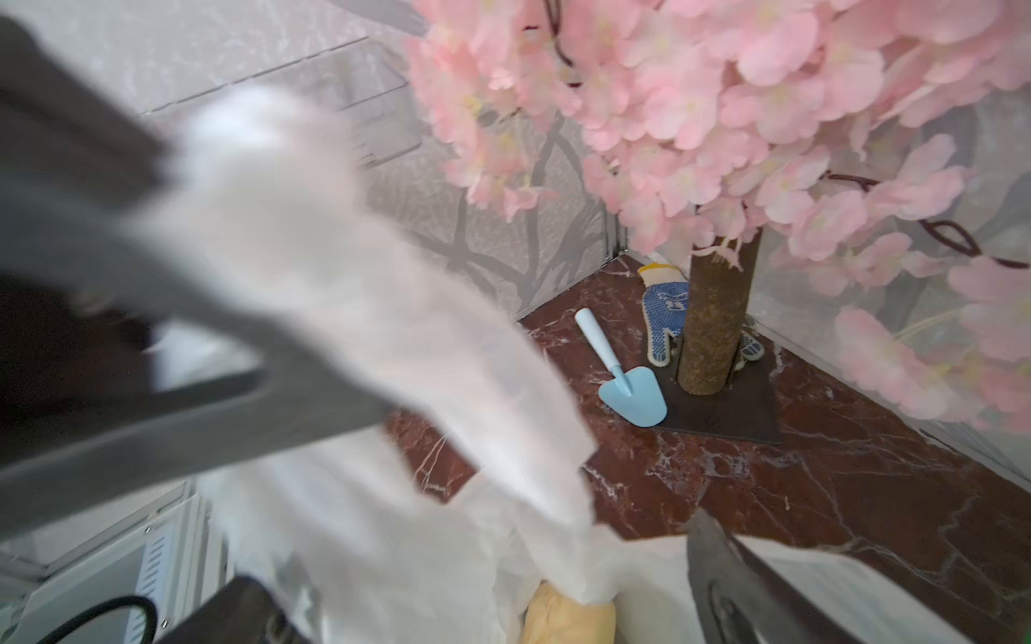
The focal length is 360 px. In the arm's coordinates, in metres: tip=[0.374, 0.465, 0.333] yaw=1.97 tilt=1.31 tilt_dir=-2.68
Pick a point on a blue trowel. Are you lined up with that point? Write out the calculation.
Blue trowel: pixel (631, 394)
Where the gripper would land if it went straight down: (506, 530)
Error right in the image ≈ 0.089 m
Error up in the image ≈ 0.251 m
Image right, in the arm's axes = (cos(yaw), sin(yaw)) = (cos(1.97), sin(1.97)) = (-0.389, 0.921)
Image up, in the arm's axes = (-sin(yaw), cos(yaw)) = (-0.921, -0.389)
Move = error right * image right + error up * image up = 0.089 * (-0.389, 0.921) + 0.251 * (-0.921, -0.389) = (-0.266, -0.016) m
Goal = tip + move = (0.374, 0.465) + (-0.266, -0.016) = (0.108, 0.449) m
Length of the move = sqrt((-0.266)^2 + (-0.016)^2) = 0.266 m
Lined up (within 0.02 m)? 0.266 >= 0.02, so no
